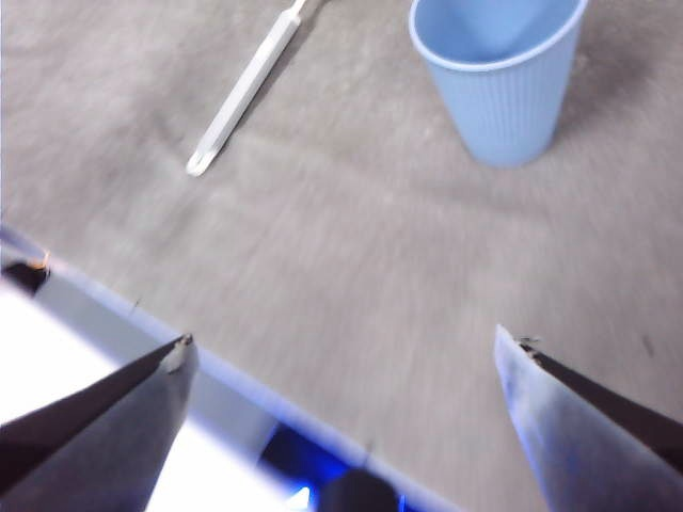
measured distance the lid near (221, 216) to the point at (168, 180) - Lid not visible
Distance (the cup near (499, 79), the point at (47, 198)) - 17.2 in
